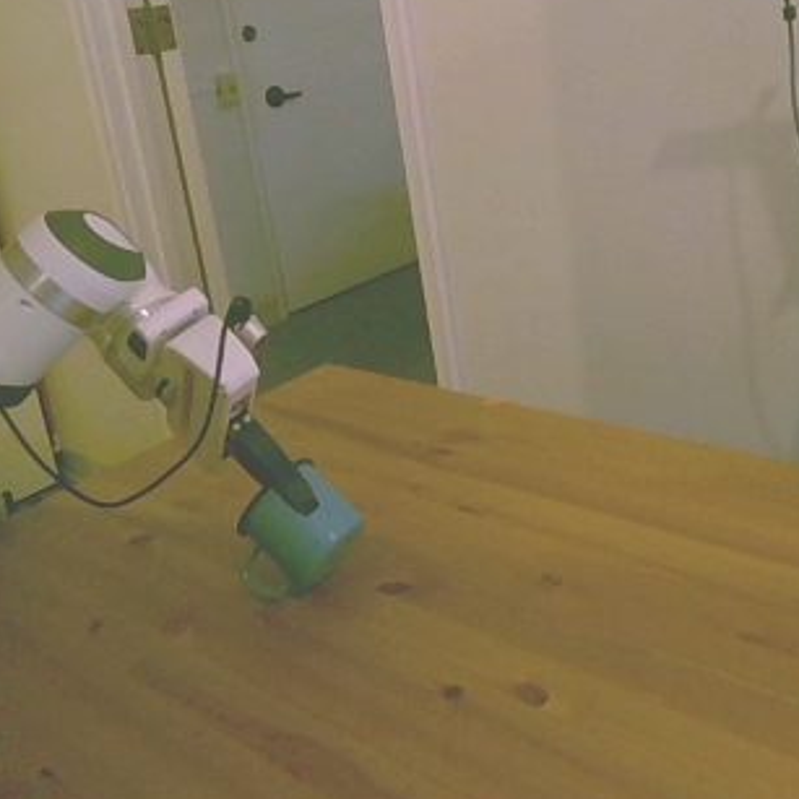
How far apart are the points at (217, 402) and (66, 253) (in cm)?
16.9
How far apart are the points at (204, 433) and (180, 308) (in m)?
0.13
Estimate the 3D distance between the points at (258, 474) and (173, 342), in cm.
14.8
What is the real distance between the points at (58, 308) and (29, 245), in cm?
5.4
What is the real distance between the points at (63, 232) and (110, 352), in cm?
12.9
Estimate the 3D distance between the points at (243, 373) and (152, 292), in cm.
14.1
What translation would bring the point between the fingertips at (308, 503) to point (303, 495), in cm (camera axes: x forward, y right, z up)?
-1.0, -0.3, 0.9
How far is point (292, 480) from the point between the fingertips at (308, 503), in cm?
2.6
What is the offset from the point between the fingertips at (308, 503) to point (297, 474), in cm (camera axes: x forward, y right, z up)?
-0.5, -0.8, 2.6
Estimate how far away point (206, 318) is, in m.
0.85
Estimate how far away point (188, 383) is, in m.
0.88
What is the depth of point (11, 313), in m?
0.81
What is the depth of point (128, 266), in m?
0.85
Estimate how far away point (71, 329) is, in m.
0.83
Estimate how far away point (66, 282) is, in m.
0.81
